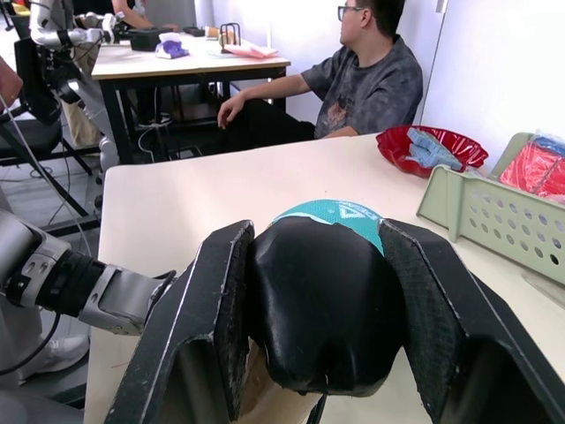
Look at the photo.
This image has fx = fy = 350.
**what depth is point (x=406, y=99) at
Answer in millimeters.**
1027

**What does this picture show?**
A black gripper is over a pale table that has a red bowl and a light green basket on it, with a person sitting in the background.

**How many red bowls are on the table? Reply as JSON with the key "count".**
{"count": 1}

**I want to know how far the point near (x=321, y=309) is from the camera. Answer in millimeters.**
69

**distance camera point (x=147, y=248)
Answer in millimeters.**
515

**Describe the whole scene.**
The view looks past black gripper fingers at a pale tabletop, where a red bowl with a bluish cloth in it sits beside a light green basket holding something red. A silvery robot arm reaches in from the left. Behind the table, a person in glasses and a dark patterned T-shirt sits by a white wall, near another table with items on it.

